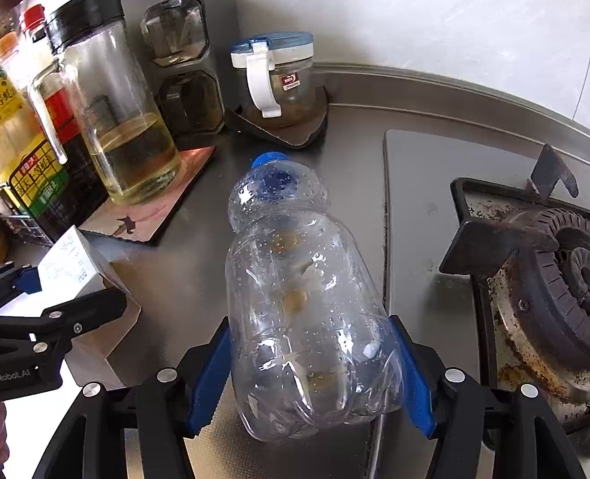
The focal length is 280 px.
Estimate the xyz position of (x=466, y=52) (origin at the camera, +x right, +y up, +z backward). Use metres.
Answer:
(0.207, 0.238, -0.233)

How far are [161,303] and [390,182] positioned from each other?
181 mm

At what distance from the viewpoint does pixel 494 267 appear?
12.0cm

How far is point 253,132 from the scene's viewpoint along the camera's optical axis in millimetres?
257

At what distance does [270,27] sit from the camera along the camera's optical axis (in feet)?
0.90

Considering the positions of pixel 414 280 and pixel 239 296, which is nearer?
pixel 239 296

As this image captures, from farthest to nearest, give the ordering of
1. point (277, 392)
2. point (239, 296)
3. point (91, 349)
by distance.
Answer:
1. point (91, 349)
2. point (239, 296)
3. point (277, 392)

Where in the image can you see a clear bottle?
[304,318]

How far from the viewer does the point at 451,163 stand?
8.23 inches

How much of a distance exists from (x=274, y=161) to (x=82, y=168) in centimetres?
22.8

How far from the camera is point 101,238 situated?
0.668 ft

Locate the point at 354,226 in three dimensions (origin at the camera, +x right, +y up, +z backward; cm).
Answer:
(4.0, 0.9, -18.2)

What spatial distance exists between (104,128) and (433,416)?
255mm

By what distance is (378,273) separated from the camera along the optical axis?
0.510 ft

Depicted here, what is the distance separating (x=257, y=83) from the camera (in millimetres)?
203

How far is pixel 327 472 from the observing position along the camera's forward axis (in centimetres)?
8.9

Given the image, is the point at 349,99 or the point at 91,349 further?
the point at 349,99

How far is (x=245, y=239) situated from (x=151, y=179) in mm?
153
